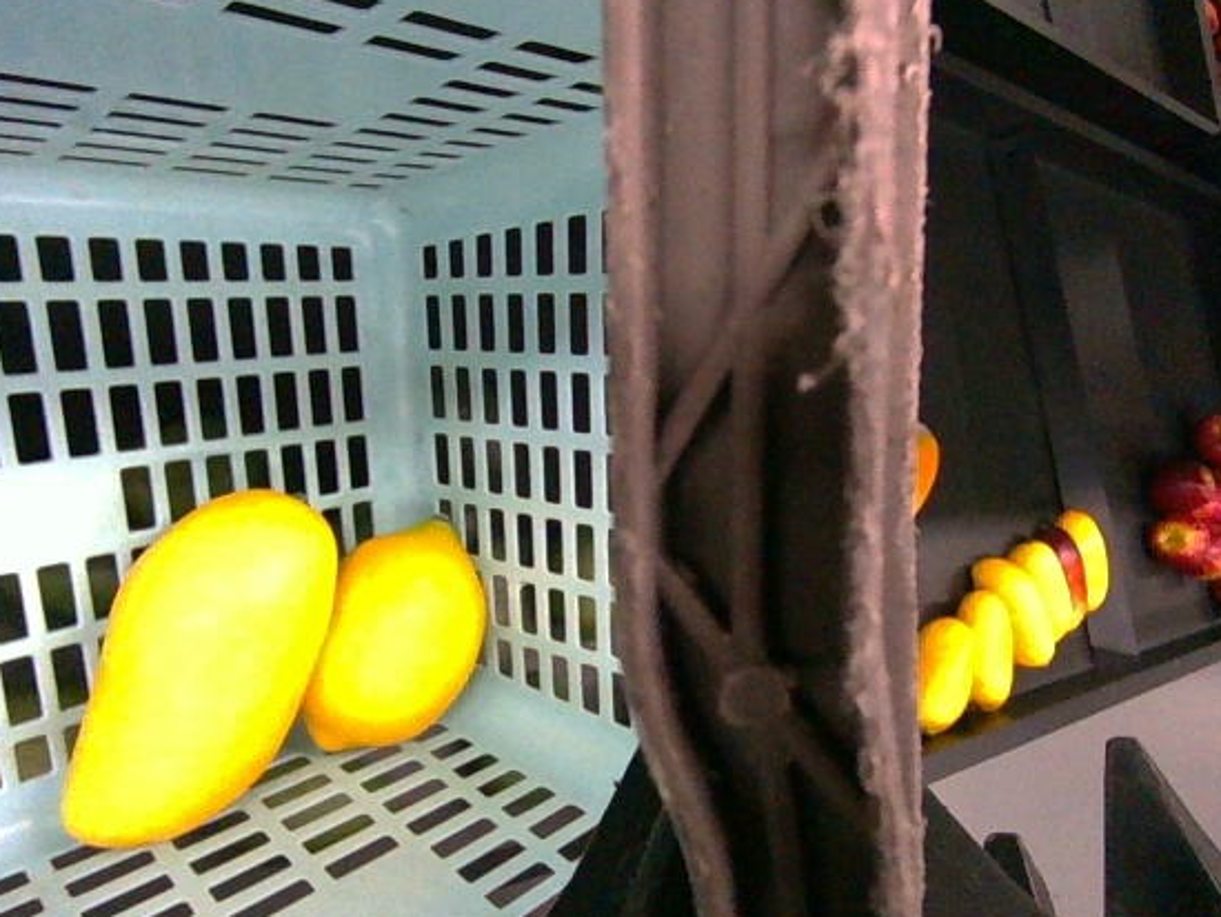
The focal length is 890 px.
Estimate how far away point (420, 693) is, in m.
0.318
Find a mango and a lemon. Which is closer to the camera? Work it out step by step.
Mango: pixel (198, 664), depth ≈ 26.1 cm
Lemon: pixel (398, 631), depth ≈ 31.1 cm
Compare the depths: 26.1 < 31.1
Closer to the camera: mango
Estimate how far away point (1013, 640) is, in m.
0.853
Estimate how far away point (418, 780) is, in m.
0.318
